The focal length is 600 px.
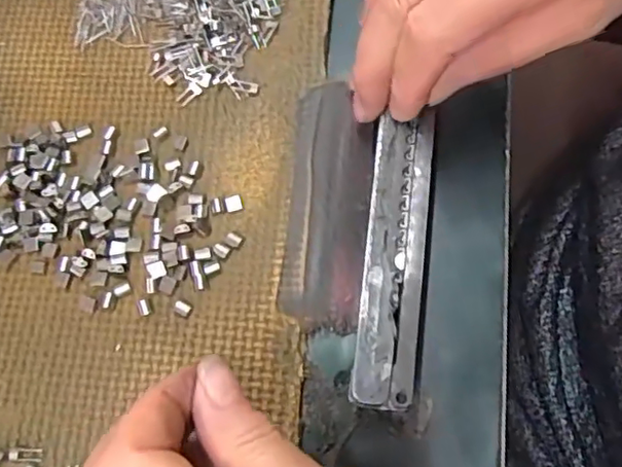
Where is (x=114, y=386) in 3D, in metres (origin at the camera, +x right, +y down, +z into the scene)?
(-0.078, 0.061, 0.238)

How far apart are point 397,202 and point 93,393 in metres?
0.142

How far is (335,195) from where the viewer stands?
0.252m

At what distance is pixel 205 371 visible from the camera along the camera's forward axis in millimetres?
178

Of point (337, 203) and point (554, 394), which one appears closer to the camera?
point (337, 203)

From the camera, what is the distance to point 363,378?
0.211m

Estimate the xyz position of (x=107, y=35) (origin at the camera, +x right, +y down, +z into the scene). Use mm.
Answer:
(-97, -94, 285)

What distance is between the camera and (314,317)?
23.9cm

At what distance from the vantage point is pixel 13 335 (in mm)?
248

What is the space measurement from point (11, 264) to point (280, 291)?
116 millimetres

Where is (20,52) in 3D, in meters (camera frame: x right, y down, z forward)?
(-0.140, -0.087, 0.288)

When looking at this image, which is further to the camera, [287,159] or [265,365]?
[287,159]

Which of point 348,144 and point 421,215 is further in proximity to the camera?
point 348,144

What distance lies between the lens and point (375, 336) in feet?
0.704

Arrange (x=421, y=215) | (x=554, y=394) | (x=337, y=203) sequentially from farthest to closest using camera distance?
(x=554, y=394) > (x=337, y=203) > (x=421, y=215)

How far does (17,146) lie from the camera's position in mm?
270

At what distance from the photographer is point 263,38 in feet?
0.911

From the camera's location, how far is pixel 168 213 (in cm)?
25.6

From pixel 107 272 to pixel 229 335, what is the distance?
0.192 ft

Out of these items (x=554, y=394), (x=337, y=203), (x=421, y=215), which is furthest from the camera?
(x=554, y=394)

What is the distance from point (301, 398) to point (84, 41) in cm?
19.5

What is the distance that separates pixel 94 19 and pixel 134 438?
21.4cm

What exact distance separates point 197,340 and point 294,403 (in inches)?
1.80
